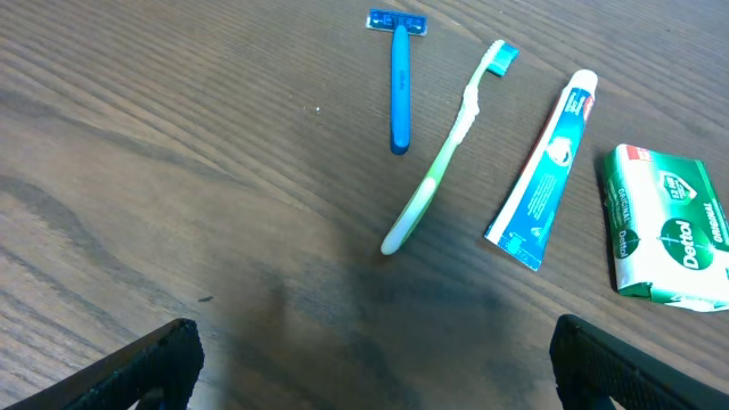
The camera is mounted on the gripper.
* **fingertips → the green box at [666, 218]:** 184 mm
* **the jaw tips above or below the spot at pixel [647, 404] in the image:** Above
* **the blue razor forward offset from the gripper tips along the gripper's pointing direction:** 215 mm
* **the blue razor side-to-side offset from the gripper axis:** Right: 20 mm
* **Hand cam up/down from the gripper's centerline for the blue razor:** Up
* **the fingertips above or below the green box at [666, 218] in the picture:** Below
